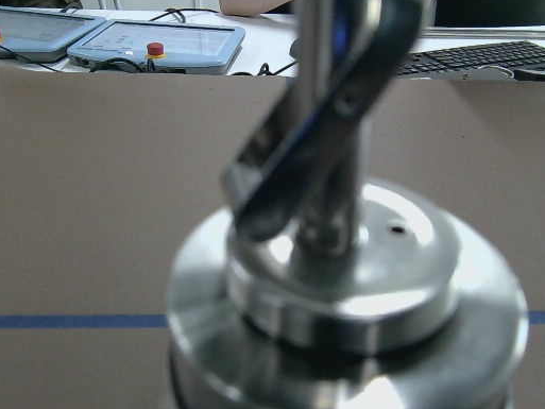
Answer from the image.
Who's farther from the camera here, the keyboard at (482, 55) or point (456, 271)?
The keyboard at (482, 55)
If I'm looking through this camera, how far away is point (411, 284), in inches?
5.2in
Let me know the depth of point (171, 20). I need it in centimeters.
111.3cm
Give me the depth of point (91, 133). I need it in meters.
0.487m
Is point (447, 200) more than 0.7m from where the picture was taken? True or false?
False
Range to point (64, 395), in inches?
10.1in
